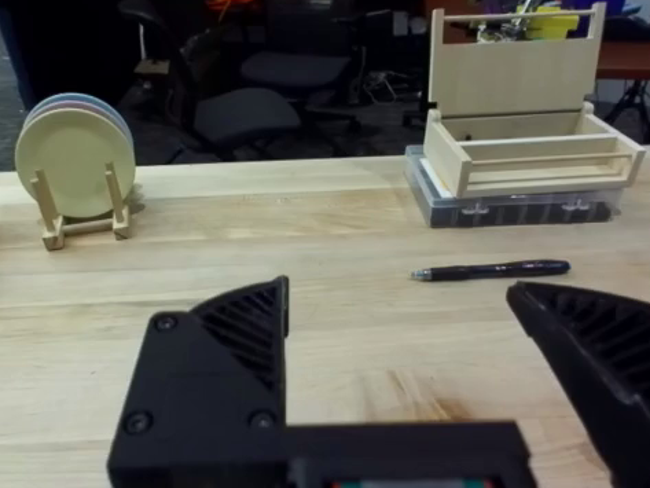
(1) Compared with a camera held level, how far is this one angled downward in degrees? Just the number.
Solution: 38
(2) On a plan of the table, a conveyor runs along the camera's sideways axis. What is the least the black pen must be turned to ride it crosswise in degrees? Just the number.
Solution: 84
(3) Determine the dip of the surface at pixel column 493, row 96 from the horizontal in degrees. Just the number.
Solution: 82
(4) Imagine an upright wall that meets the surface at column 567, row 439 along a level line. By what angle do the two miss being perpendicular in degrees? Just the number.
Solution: 0
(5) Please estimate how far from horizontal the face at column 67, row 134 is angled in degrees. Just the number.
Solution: 73
